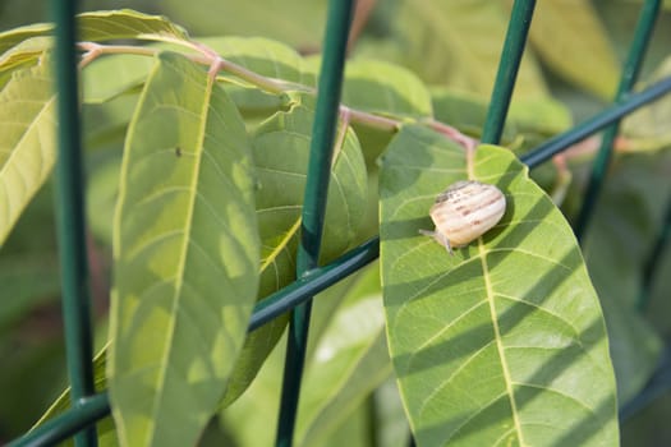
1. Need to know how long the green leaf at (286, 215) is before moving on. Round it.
6 cm
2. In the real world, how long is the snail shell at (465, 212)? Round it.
2 cm
